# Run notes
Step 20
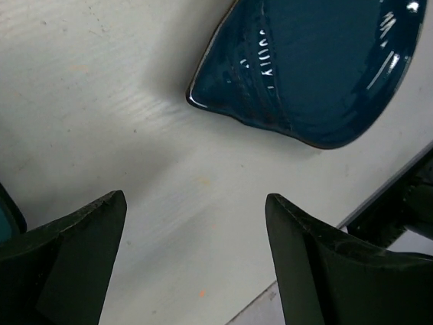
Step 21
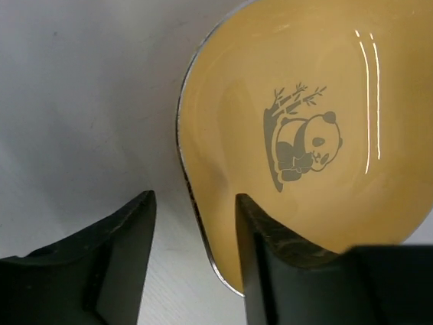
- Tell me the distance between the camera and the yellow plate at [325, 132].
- That's 164 mm.
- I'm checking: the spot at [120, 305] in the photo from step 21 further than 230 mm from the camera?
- no
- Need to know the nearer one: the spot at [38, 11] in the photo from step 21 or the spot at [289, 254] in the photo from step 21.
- That's the spot at [289, 254] in the photo from step 21.
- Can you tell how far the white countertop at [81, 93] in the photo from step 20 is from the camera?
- 148 mm from the camera.
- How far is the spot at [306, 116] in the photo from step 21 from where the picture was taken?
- The depth is 157 mm.
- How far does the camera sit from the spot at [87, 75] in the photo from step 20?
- I'd say 147 mm.
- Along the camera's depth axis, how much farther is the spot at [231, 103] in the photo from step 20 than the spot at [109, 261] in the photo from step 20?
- Looks like 39 mm.
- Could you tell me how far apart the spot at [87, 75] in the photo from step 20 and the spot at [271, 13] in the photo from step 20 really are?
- 113 mm or so.
